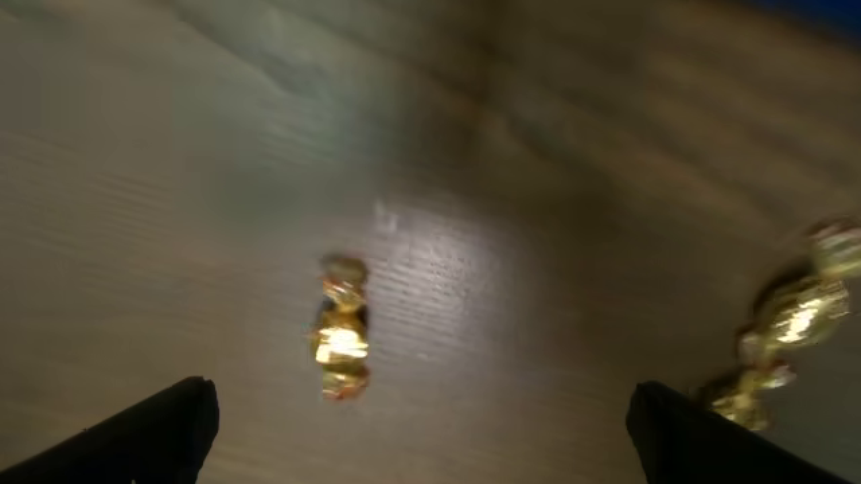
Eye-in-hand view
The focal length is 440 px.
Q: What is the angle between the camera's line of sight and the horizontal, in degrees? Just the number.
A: 71
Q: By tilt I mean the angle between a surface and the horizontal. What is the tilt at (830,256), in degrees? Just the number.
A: 10
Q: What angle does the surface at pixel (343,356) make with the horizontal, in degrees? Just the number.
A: 15
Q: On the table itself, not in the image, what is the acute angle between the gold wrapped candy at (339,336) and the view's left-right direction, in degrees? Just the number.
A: 88
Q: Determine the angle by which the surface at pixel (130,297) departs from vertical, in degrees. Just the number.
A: 90
